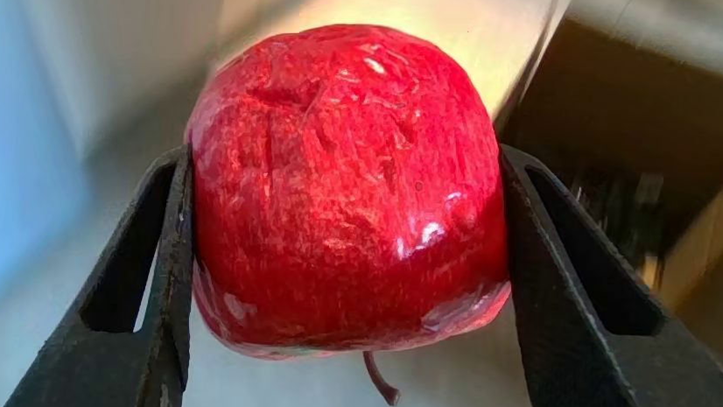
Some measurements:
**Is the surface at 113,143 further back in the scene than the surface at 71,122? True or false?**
true

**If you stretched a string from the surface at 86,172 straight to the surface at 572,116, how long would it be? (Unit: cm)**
91.8

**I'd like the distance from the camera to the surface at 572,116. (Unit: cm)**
111.0

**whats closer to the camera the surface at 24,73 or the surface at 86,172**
surface at 24,73

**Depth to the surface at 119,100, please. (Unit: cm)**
111.1

